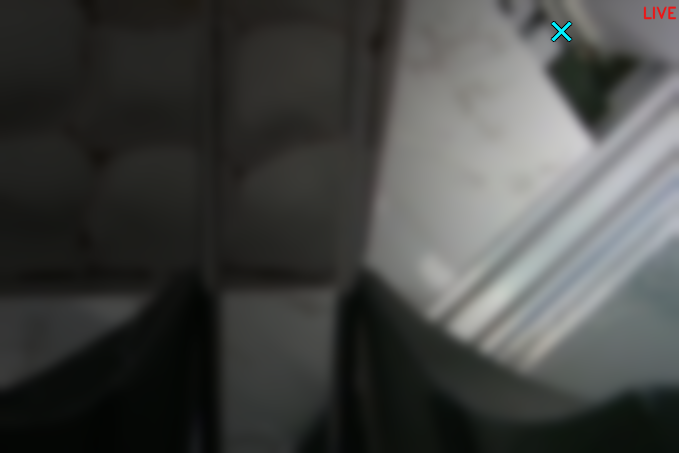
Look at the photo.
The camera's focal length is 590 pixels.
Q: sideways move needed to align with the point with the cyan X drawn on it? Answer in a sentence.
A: Lining my fingers up with the point with the cyan X drawn on it takes a sideways move of 16.1 cm right.
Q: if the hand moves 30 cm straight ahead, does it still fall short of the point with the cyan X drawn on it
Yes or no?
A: No.
